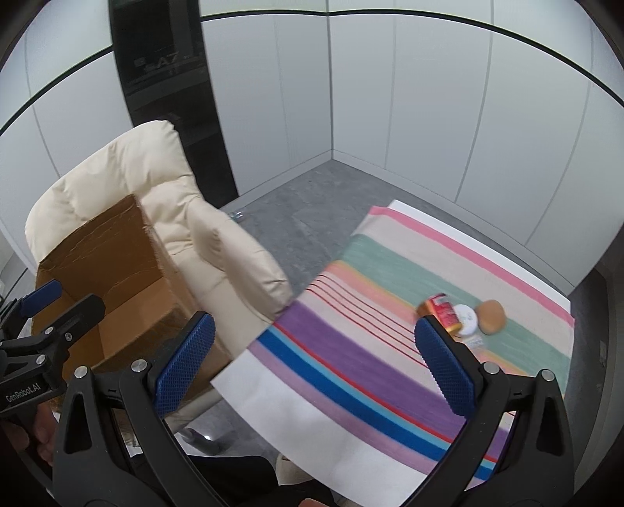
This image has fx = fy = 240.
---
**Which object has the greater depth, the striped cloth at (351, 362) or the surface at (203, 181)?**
The surface at (203, 181)

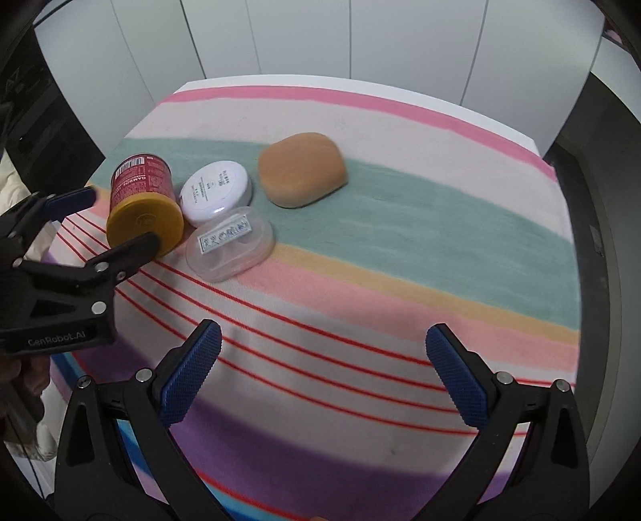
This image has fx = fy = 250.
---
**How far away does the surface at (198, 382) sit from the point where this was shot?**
8.0 cm

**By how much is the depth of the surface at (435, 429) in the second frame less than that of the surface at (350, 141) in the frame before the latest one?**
134.2 cm

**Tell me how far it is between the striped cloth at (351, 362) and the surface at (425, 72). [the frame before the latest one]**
119.9 cm

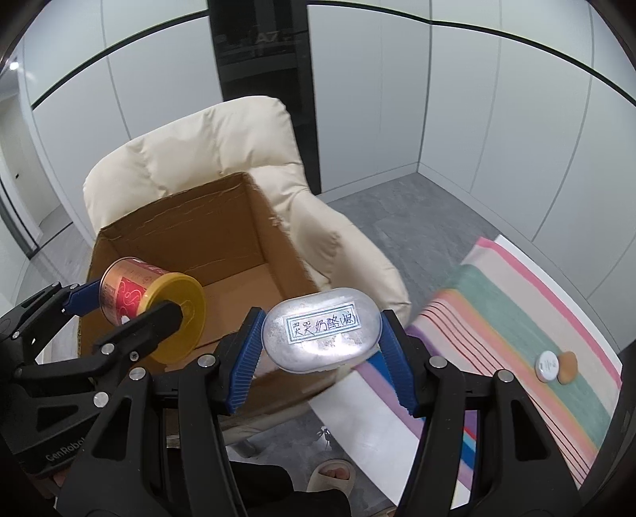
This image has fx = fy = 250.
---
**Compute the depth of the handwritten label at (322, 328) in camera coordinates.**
10.8 cm

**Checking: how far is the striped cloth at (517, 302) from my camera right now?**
34.7 cm

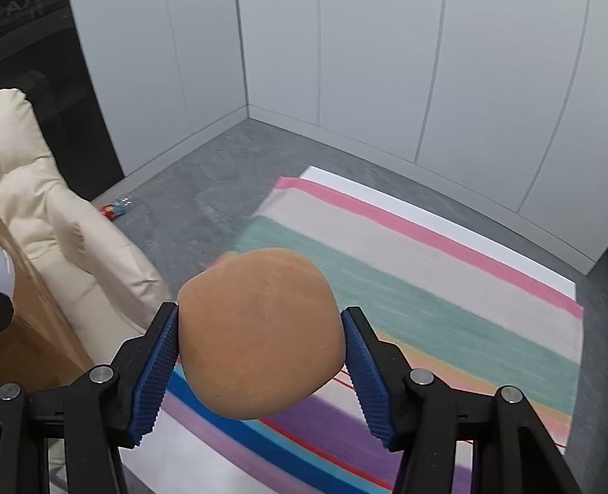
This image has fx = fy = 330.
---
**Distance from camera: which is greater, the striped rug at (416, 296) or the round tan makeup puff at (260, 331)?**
The striped rug

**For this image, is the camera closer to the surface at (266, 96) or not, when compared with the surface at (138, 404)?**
No

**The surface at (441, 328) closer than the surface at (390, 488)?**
No

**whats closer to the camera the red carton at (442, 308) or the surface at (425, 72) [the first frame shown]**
The red carton at (442, 308)

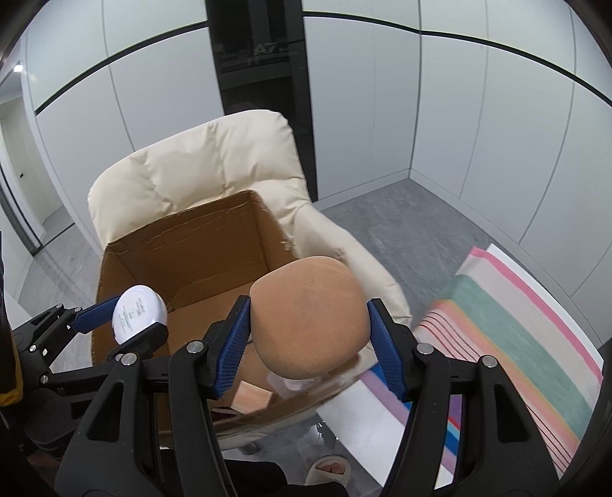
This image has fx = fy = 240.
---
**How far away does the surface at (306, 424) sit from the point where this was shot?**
59.9 cm

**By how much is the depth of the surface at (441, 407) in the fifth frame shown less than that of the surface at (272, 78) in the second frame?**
22.2 cm

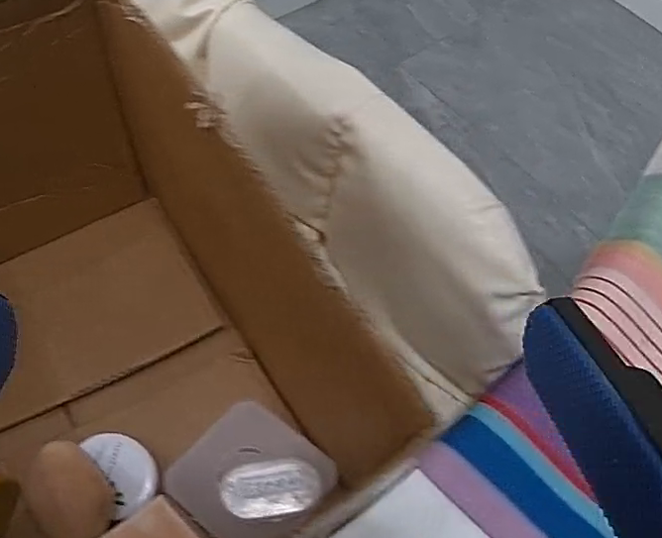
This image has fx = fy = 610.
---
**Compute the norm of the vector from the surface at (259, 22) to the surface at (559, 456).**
36.9 cm

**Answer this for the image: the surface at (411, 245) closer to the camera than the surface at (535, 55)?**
Yes

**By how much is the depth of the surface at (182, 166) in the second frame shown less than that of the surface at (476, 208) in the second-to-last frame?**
92.0 cm

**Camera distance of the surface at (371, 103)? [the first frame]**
115.1 cm

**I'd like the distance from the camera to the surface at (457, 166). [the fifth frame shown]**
113.2 cm

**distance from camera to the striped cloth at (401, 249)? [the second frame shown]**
14.8 cm

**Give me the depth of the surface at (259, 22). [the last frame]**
43.3 cm

